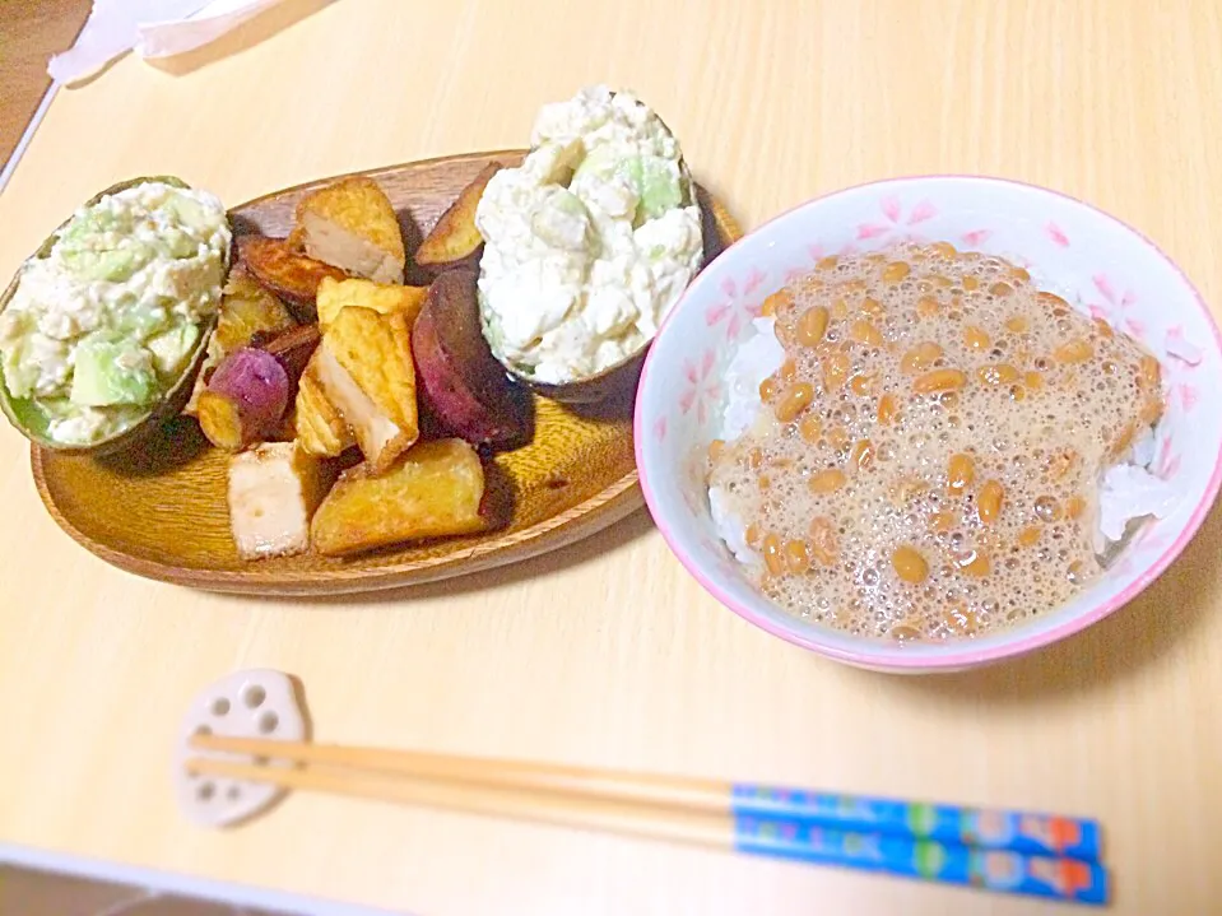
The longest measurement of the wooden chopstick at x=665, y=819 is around 21.5 cm.
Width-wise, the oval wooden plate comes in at 11.1 cm.
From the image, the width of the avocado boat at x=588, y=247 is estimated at 5.8 cm.
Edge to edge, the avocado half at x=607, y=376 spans 6.4 cm.
